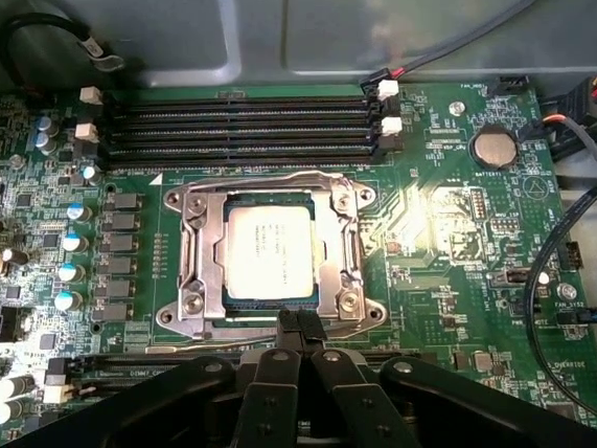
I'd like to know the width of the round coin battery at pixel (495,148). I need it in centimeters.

2.3 cm.

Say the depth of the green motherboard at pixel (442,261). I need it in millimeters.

194 mm.

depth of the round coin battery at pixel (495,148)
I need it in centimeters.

20.5 cm.

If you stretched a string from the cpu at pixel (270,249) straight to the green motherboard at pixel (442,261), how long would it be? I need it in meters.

0.082 m.

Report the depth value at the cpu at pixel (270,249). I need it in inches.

7.5 in.

